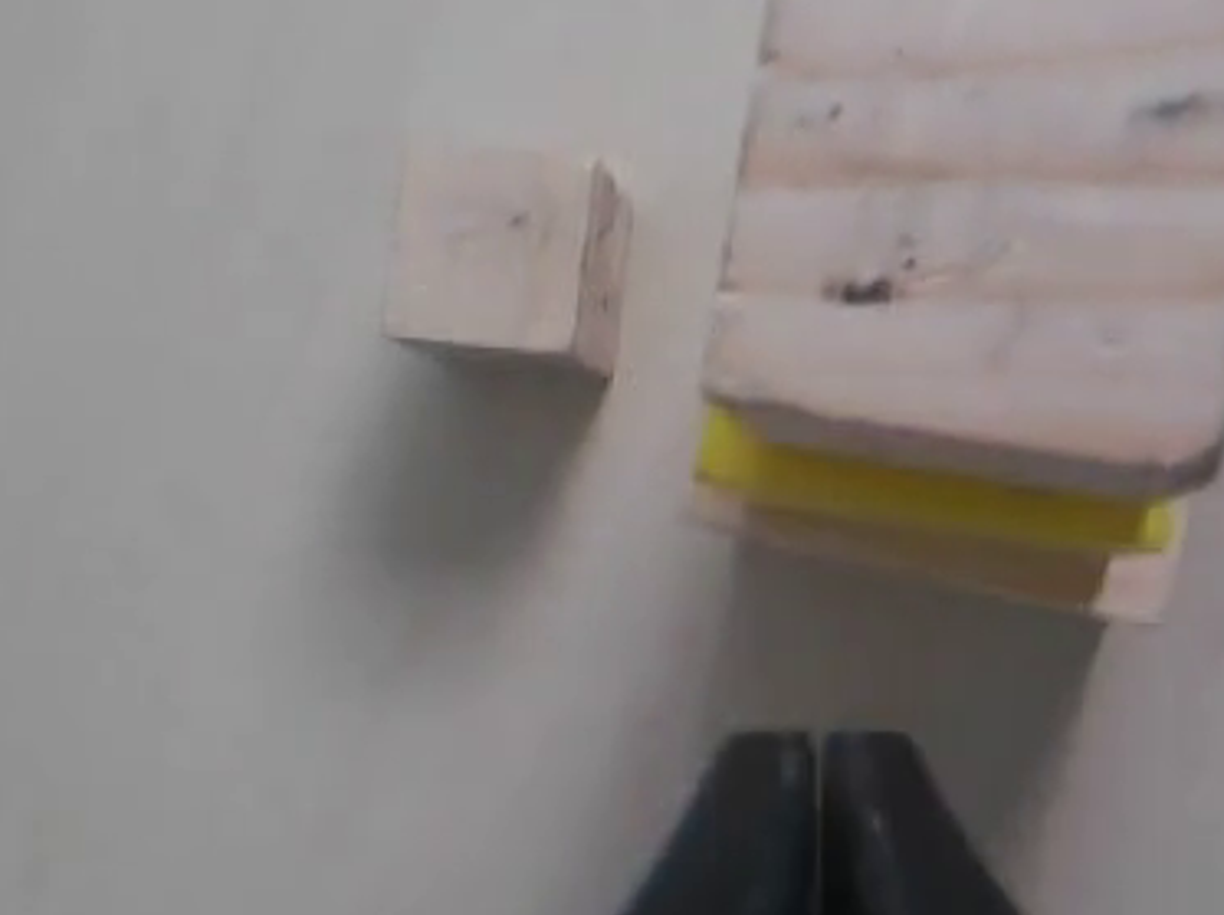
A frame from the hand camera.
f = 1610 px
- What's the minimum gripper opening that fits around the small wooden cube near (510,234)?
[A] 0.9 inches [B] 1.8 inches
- [B] 1.8 inches
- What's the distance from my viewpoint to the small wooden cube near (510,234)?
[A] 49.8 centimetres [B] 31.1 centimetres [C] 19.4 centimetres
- [B] 31.1 centimetres
